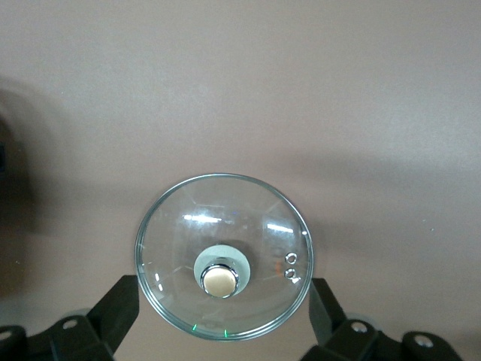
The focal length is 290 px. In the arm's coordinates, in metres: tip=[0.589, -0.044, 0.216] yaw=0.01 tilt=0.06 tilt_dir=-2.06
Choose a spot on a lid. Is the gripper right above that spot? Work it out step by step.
Lid: pixel (225, 218)
Where the gripper would land: (240, 207)
Error right in the picture ≈ -0.019 m
Error up in the picture ≈ -0.015 m
Picture right, in the arm's axes = (cos(yaw), sin(yaw)) = (cos(0.01), sin(0.01)) = (1.000, 0.010)
Picture up, in the arm's axes = (-sin(yaw), cos(yaw)) = (-0.010, 1.000)
Move = error right * picture right + error up * picture up = -0.019 * (1.000, 0.010) + (-0.015) * (-0.010, 1.000) = (-0.019, -0.015) m
Target = tip + move = (0.589, -0.044) + (-0.019, -0.015) = (0.570, -0.059) m
Distance to move = sqrt((-0.019)^2 + (-0.015)^2) = 0.024 m
Lined up (within 0.02 m)? 0.024 >= 0.02, so no
